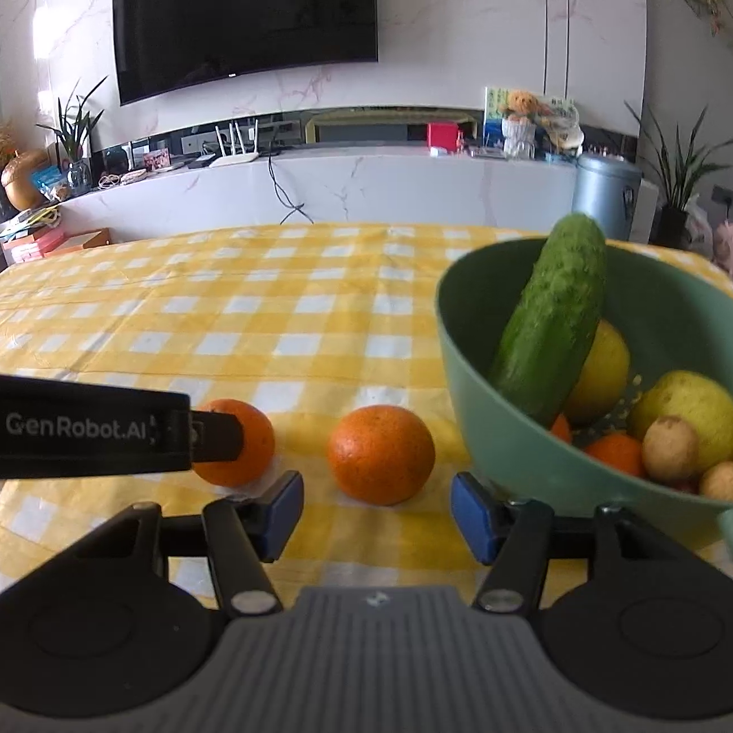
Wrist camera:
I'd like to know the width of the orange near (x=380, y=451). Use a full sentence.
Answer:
The estimated width of the orange near (x=380, y=451) is 45 millimetres.
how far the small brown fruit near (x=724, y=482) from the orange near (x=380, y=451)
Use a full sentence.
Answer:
The 3D distance between the small brown fruit near (x=724, y=482) and the orange near (x=380, y=451) comes to 145 millimetres.
